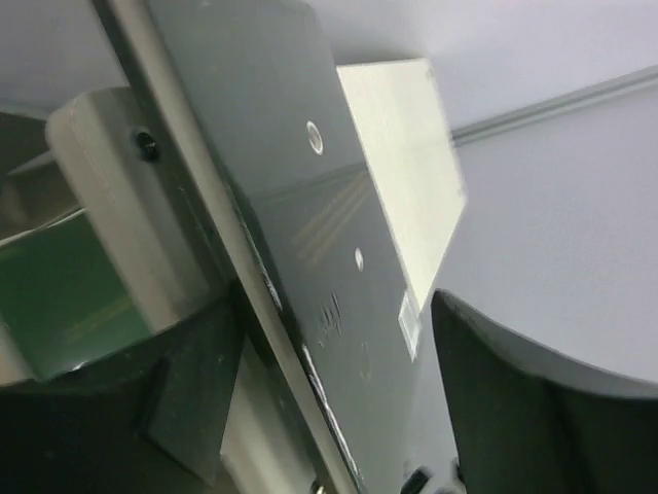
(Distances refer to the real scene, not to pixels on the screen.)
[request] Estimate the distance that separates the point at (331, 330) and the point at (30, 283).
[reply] 0.267 meters
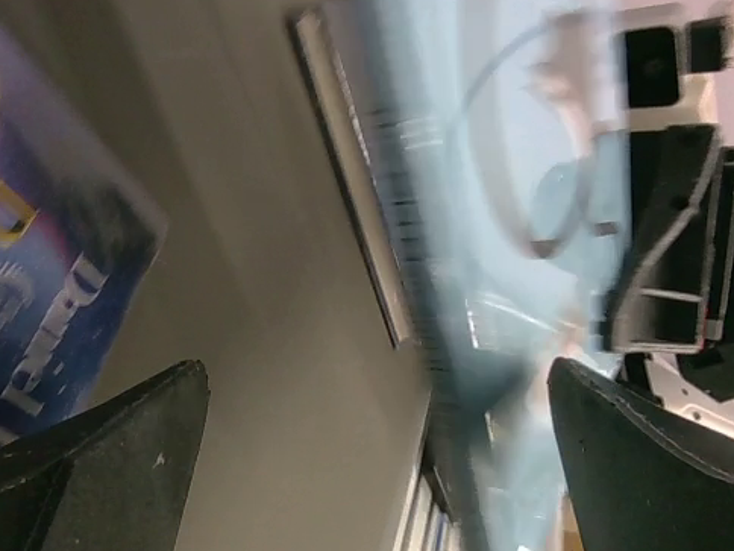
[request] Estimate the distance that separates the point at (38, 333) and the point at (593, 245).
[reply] 0.164 meters
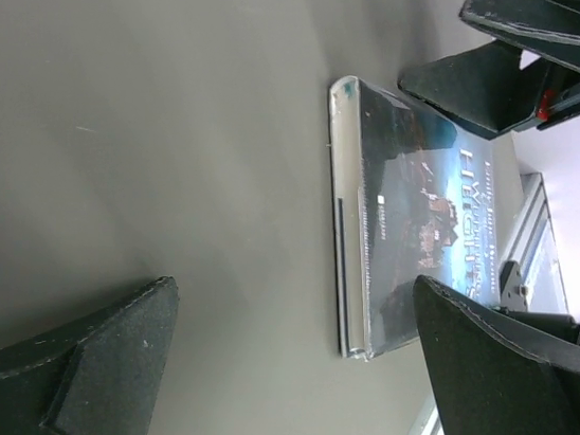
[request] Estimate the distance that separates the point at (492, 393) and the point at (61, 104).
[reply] 0.144 meters
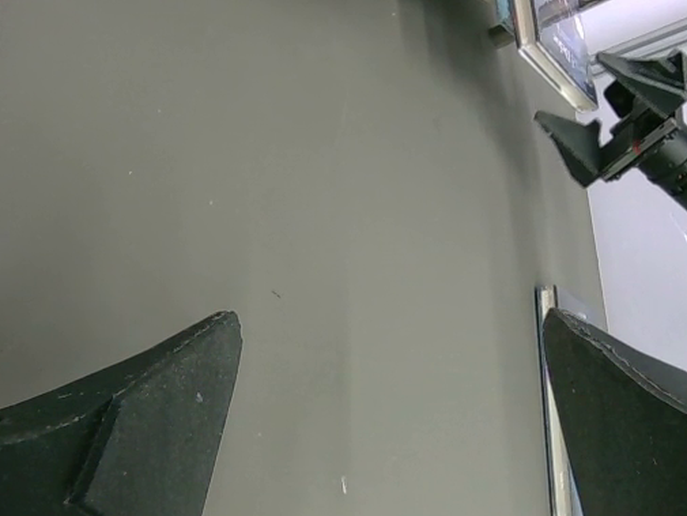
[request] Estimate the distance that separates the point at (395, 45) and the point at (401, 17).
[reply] 0.036 meters
